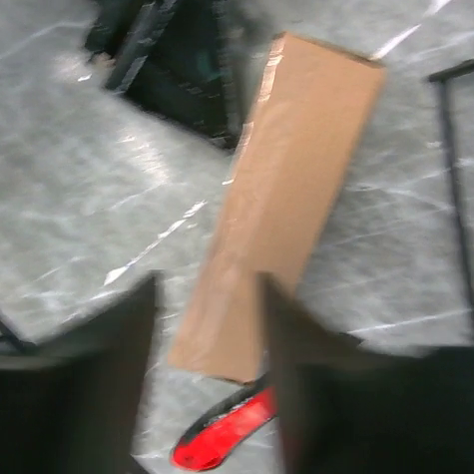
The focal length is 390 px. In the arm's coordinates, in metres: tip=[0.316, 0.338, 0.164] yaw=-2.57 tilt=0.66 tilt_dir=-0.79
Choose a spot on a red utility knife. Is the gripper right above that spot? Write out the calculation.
Red utility knife: at (212, 438)
Going straight down, the gripper lands at: (230, 245)
Gap right in the image ≈ -0.028 m
Gap up in the image ≈ -0.189 m
Image right, in the arm's axes = (cos(yaw), sin(yaw)) = (cos(-2.57), sin(-2.57)) = (-0.841, -0.541)
Image up, in the arm's axes = (-sin(yaw), cos(yaw)) = (0.541, -0.841)
Move = gap right × image right + gap up × image up = -0.028 × (-0.841, -0.541) + (-0.189) × (0.541, -0.841) = (-0.079, 0.174) m
Target = tip + move = (0.316, 0.338) + (-0.079, 0.174) = (0.237, 0.512) m
Distance to move = √((-0.079)² + 0.174²) = 0.191 m
Lined up (within 0.02 m)? 0.191 ≥ 0.02, so no
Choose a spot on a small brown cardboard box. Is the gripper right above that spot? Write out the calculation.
Small brown cardboard box: at (320, 89)
Going straight down, the gripper lands at: (230, 245)
Gap right in the image ≈ 0.041 m
Gap up in the image ≈ 0.073 m
Image right, in the arm's axes = (cos(yaw), sin(yaw)) = (cos(-2.57), sin(-2.57)) = (-0.841, -0.541)
Image up, in the arm's axes = (-sin(yaw), cos(yaw)) = (0.541, -0.841)
Move = gap right × image right + gap up × image up = 0.041 × (-0.841, -0.541) + 0.073 × (0.541, -0.841) = (0.005, -0.084) m
Target = tip + move = (0.316, 0.338) + (0.005, -0.084) = (0.321, 0.254) m
Distance to move = √(0.005² + (-0.084)²) = 0.084 m
Lined up (within 0.02 m)? 0.084 ≥ 0.02, so no
